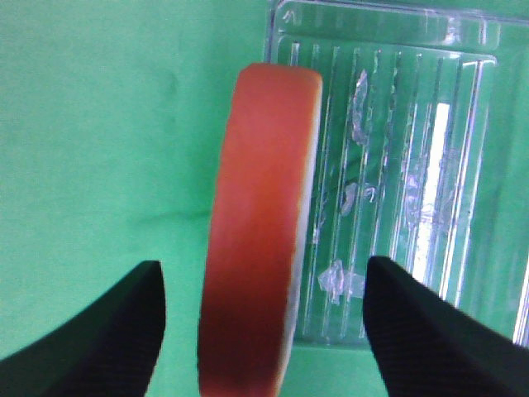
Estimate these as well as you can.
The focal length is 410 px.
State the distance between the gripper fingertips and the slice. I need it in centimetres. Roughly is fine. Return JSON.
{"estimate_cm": 3}

